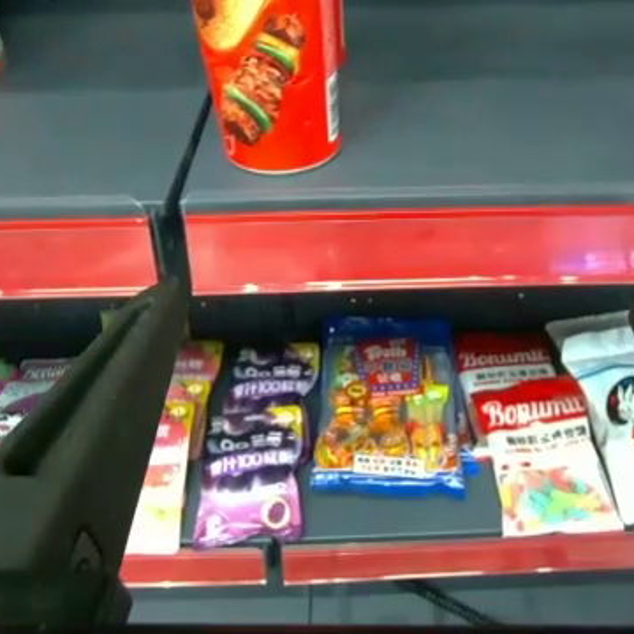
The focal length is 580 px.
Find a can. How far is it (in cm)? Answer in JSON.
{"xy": [270, 46], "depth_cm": 25.9}
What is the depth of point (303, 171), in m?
0.302
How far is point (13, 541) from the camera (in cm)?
6.9
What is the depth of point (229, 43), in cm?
26.0
